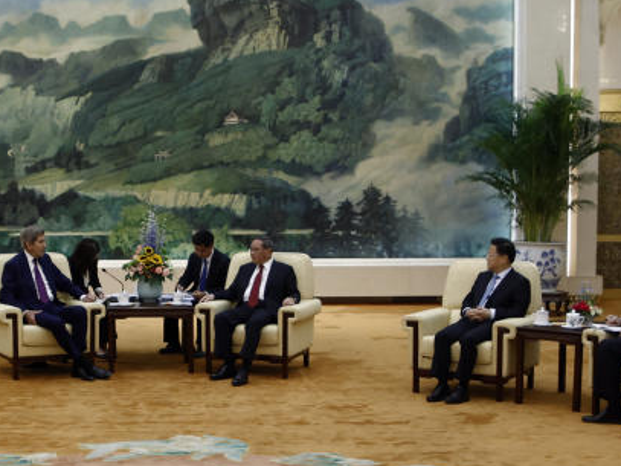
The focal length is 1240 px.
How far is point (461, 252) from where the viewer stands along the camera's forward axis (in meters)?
16.2

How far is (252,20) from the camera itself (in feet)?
52.1

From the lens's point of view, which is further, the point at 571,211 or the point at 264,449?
the point at 571,211

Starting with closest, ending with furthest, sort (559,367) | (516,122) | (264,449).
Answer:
(264,449) → (559,367) → (516,122)

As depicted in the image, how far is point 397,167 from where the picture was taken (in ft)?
52.8

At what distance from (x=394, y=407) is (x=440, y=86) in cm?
776

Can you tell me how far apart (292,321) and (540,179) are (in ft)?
18.5

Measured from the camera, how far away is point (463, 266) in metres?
10.4

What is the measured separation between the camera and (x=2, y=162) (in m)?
15.5

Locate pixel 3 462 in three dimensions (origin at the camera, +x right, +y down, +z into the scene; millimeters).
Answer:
(-1774, 1326, 7017)

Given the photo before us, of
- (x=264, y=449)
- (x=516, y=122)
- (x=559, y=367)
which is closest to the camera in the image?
(x=264, y=449)

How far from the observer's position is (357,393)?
9616mm

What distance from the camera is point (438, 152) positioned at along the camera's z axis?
1616 cm

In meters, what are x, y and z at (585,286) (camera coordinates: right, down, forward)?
(3.36, 0.67, 15.84)

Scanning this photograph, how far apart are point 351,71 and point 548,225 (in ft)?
10.3

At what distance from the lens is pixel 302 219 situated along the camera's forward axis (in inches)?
629

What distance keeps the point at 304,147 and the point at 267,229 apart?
114cm

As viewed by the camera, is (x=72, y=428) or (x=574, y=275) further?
(x=574, y=275)

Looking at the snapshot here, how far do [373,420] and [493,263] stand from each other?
1931 mm

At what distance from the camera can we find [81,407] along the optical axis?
890cm

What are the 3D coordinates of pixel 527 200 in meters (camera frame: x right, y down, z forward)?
(2.53, -0.36, 15.15)

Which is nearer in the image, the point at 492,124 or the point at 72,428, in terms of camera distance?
the point at 72,428

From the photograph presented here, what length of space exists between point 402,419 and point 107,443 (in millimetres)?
2137
